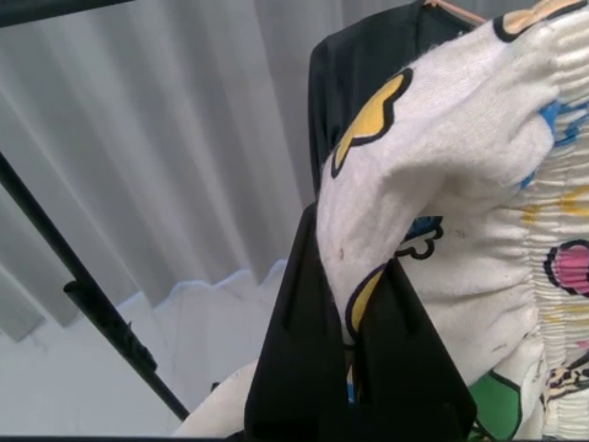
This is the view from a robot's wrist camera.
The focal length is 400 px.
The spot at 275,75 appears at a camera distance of 1.1 m.
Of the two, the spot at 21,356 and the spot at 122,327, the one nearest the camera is the spot at 122,327.
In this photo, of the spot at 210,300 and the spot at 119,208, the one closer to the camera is the spot at 119,208.
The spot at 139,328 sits 1.5 m from the camera.
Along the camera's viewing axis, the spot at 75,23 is 0.9 m out.
